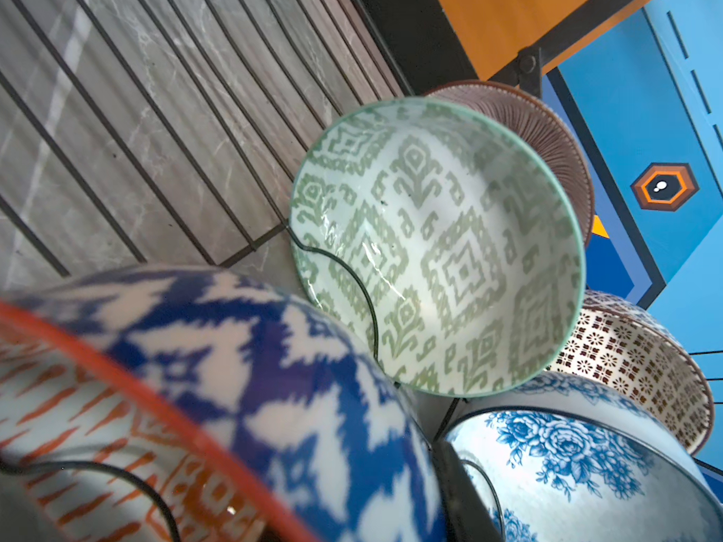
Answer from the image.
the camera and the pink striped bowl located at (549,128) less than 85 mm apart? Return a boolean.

false

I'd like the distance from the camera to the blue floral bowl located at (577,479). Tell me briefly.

It's roughly 198 mm from the lens.

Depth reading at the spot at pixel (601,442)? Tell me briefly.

About 186 mm.

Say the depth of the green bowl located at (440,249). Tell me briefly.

The camera is 186 mm from the green bowl located at (440,249).

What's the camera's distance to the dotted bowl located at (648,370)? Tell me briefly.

183 mm.

